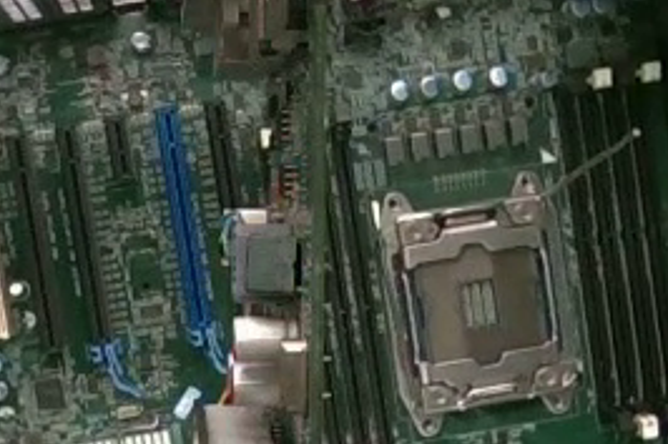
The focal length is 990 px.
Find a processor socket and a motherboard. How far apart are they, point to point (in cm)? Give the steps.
Processor socket: at (478, 329), depth ≈ 40.7 cm
Motherboard: at (94, 176), depth ≈ 40.4 cm
Difference across the image ≈ 17.0 cm
Depth difference = 40.7 − 40.4 = 0.3 cm
Straight-line distance = √(difference across the image² + depth difference²) = √(17.0² + 0.3²) = 17.0 cm
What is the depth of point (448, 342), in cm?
40.7
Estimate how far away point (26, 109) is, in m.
0.40
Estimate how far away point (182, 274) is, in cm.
40.3
